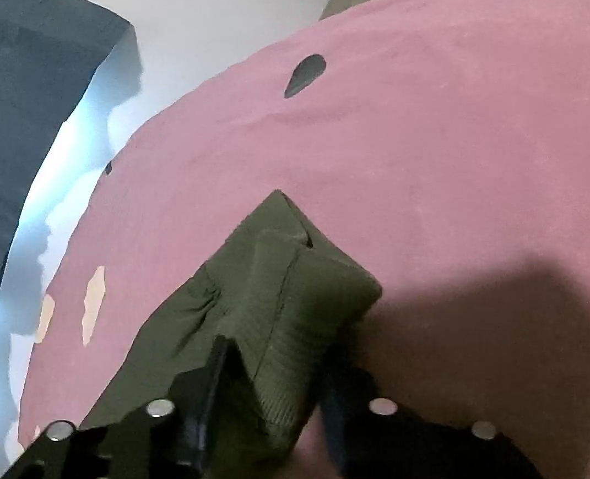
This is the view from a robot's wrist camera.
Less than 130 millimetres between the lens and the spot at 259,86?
no
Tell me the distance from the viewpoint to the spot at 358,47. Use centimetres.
19.0 centimetres
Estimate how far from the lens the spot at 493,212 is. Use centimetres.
9.6 centimetres
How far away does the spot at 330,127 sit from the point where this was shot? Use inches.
6.7 inches
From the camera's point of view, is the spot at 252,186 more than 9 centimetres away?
yes
